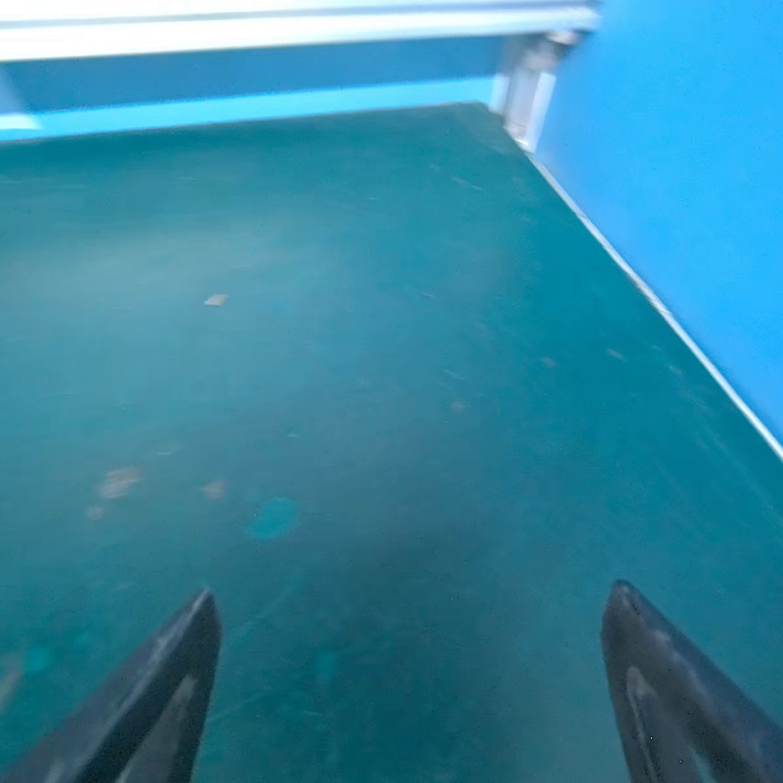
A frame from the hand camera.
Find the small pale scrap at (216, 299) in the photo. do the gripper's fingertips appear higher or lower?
The gripper's fingertips are lower in the photo.
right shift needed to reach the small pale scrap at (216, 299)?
No
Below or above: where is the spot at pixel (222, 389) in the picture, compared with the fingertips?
The spot at pixel (222, 389) appears above the fingertips in the picture.
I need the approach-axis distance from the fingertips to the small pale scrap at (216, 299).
Still 7 in.
